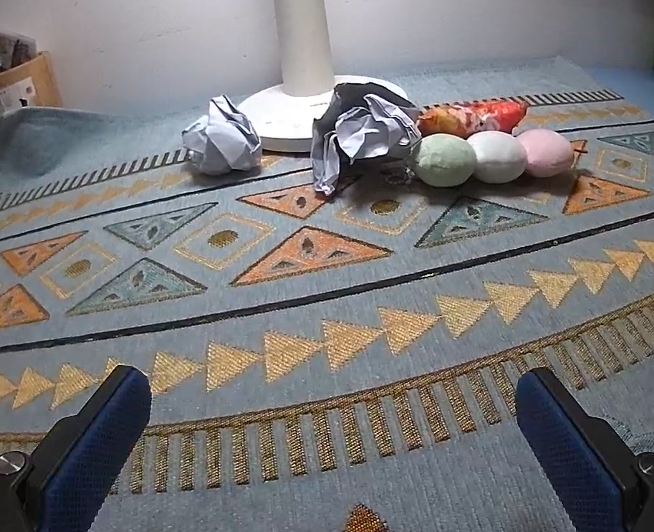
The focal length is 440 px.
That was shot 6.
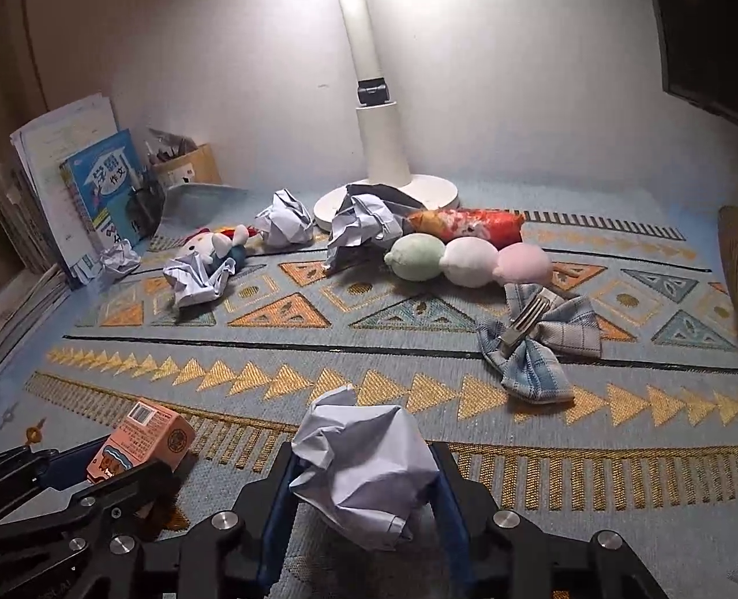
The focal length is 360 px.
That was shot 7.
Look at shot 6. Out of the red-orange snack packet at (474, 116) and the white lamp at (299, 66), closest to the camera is the red-orange snack packet.
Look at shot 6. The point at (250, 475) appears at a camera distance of 14.4 centimeters.
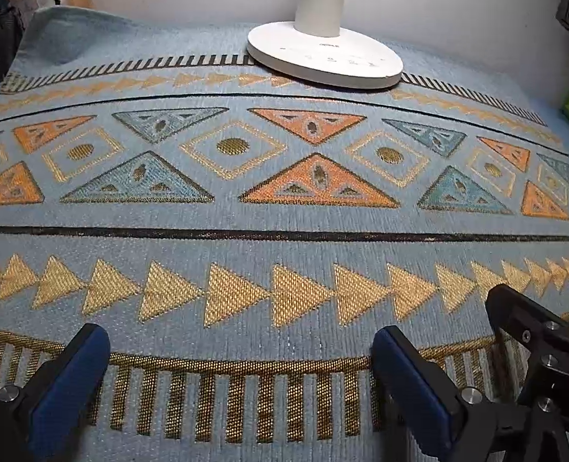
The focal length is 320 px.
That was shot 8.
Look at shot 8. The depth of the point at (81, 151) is 16.4 centimeters.
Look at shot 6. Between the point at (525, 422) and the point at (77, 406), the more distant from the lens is the point at (77, 406).
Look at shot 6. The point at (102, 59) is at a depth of 38.6 centimeters.
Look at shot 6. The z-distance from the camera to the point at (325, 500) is 13.5 centimeters.
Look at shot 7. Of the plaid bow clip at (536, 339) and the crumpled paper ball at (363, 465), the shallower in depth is the crumpled paper ball.
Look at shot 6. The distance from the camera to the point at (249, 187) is 29.9 centimeters.
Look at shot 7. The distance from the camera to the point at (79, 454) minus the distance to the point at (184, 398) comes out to -7.1 centimeters.
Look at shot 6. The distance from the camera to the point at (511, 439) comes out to 14.2 centimeters.
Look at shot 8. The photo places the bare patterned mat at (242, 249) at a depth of 13.5 centimeters.
